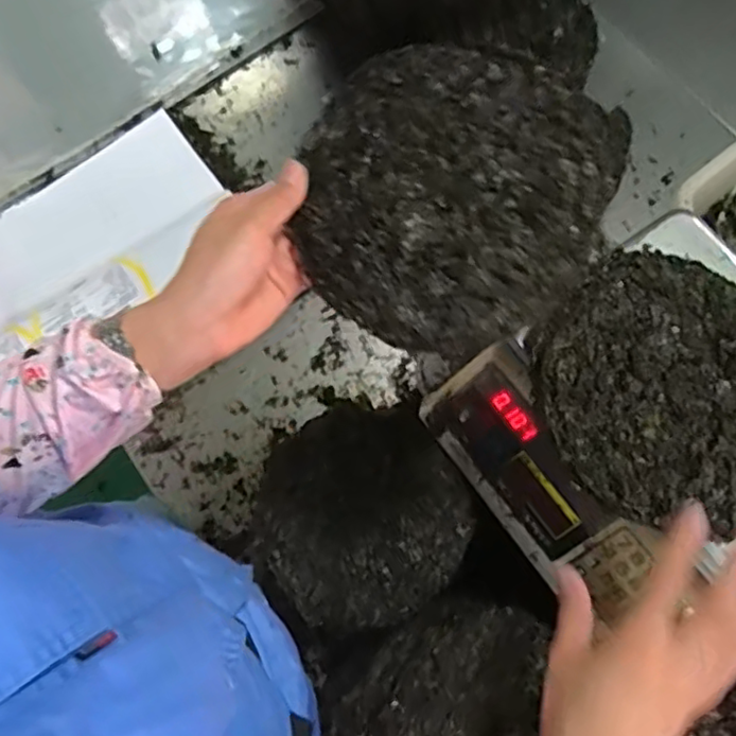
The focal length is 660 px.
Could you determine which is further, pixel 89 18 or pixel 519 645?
pixel 89 18

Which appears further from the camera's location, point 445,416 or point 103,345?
point 445,416

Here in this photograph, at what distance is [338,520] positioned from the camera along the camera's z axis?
0.617 meters

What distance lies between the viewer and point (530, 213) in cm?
39.8

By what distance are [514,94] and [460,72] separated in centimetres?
3.9

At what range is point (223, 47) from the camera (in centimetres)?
106.9

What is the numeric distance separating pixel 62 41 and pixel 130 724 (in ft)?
4.030

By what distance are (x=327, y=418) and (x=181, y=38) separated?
81.0 cm

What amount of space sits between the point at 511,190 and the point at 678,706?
310mm

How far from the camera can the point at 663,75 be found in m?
1.026

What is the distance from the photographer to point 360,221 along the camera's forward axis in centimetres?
41.4

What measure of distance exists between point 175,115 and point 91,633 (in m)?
0.936

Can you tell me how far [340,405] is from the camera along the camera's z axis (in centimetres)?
65.9

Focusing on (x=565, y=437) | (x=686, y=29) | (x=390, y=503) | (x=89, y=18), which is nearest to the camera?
(x=565, y=437)

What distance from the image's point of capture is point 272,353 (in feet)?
2.953

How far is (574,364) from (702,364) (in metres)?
0.095

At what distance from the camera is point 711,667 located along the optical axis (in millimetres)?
374

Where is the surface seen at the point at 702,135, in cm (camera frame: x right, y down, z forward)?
(51.3, -35.7, 100.9)

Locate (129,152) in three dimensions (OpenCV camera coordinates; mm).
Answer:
(-354, -321, 980)

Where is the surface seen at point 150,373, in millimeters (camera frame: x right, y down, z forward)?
(-129, 3, 389)

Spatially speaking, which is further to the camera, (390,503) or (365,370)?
(365,370)

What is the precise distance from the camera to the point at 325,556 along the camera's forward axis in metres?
0.604

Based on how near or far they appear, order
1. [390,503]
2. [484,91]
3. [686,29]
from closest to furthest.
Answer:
[484,91] → [390,503] → [686,29]
